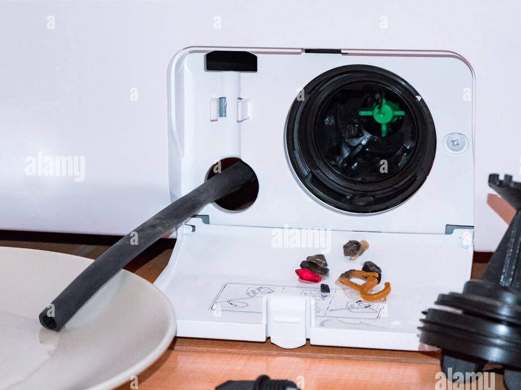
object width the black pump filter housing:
3.1 in.
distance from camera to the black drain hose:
22.2 in.
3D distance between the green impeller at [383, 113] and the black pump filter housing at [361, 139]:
0.8 in.
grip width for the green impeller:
1.0 in.
